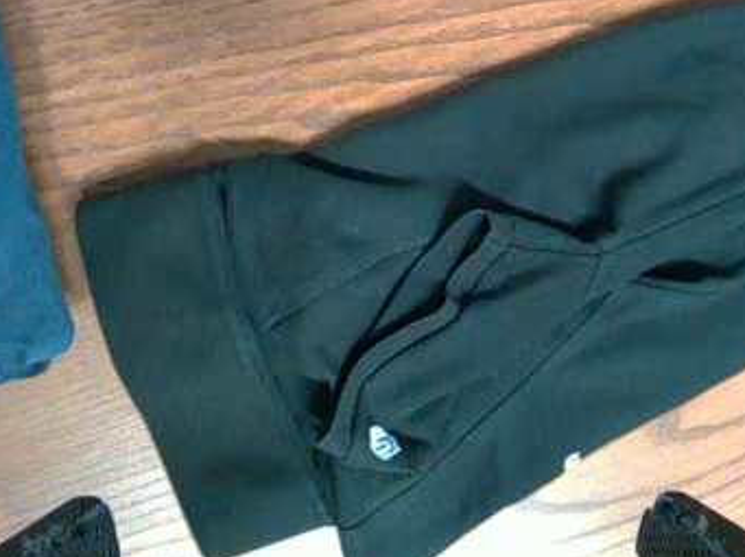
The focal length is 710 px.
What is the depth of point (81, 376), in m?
0.35
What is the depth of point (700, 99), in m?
0.40
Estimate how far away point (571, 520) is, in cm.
40.0
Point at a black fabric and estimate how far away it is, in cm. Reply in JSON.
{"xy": [466, 287], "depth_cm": 36.6}
